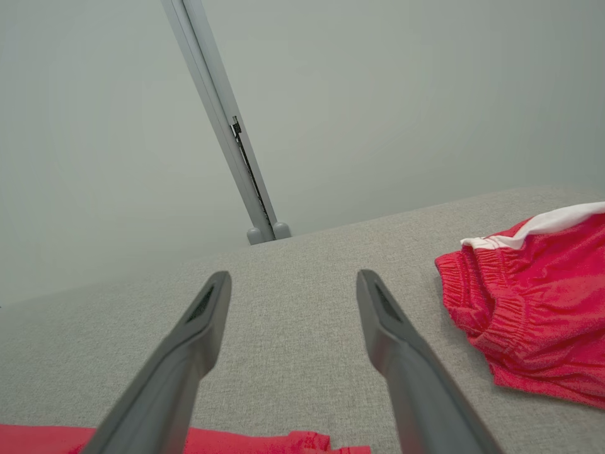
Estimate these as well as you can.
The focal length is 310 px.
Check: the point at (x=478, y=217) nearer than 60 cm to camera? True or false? True
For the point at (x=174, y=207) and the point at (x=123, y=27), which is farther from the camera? The point at (x=174, y=207)
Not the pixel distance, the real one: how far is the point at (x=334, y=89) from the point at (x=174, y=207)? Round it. 46 cm
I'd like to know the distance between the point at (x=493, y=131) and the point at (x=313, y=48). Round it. 40 cm
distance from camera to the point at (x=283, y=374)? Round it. 23 cm
